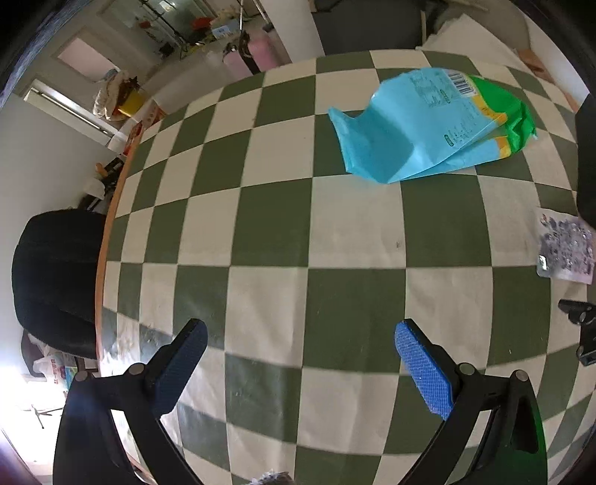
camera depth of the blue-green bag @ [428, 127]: 13.9 centimetres
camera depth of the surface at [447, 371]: 6.0 centimetres
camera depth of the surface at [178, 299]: 20.9 centimetres
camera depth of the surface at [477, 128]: 12.0 centimetres
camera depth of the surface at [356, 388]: 14.3 centimetres
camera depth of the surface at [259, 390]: 16.4 centimetres
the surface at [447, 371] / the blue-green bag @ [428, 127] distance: 16.9 centimetres
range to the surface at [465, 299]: 13.1 centimetres
